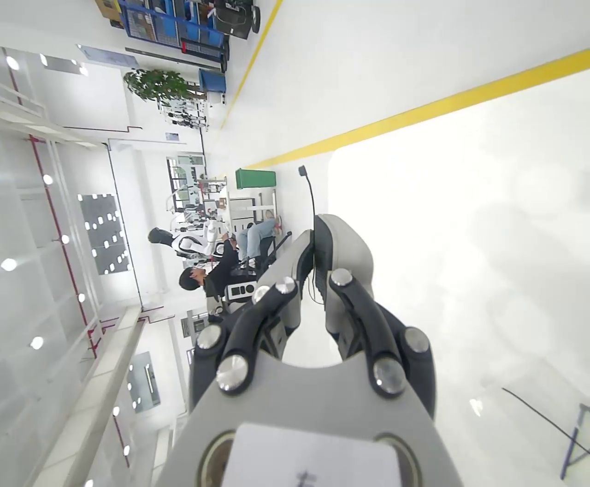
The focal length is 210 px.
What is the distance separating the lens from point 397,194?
347 mm

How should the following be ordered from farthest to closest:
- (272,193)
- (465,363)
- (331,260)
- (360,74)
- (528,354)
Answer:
(272,193)
(360,74)
(465,363)
(528,354)
(331,260)

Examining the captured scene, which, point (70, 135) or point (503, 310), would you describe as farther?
point (70, 135)

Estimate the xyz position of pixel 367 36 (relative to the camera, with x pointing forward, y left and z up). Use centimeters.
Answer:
(118.8, -31.6, 110.1)

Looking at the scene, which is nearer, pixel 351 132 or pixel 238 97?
pixel 351 132

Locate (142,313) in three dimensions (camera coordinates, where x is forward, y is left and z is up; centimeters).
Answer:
(535.0, 443.0, -223.7)

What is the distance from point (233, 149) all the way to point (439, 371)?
5004mm

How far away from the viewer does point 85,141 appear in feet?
16.119

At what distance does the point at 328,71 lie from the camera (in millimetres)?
1529

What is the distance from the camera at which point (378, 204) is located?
38.5 centimetres

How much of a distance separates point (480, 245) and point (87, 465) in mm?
6170

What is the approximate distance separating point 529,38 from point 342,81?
993 mm

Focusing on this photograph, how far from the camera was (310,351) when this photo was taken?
2304mm

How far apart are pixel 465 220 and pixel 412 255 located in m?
0.097

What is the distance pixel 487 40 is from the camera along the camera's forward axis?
735 millimetres

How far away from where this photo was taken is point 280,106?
231.9 cm

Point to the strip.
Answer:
(312, 198)

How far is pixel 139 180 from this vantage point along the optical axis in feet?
18.020
